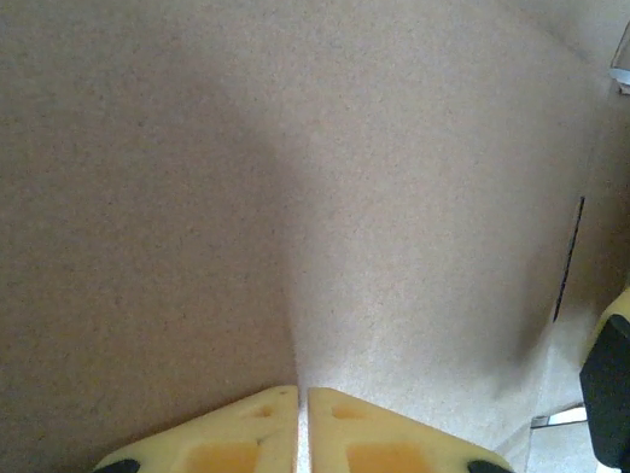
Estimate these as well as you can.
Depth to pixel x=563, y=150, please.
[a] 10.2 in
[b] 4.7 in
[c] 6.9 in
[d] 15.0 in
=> c
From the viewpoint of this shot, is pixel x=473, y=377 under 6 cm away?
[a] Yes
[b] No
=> b
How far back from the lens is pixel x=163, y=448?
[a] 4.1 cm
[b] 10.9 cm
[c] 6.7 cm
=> c
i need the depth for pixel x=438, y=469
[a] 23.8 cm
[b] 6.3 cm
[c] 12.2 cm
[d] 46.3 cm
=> b
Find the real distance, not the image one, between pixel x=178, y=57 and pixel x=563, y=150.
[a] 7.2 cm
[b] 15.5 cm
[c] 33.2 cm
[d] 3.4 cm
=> b
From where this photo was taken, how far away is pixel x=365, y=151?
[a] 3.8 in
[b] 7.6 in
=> a
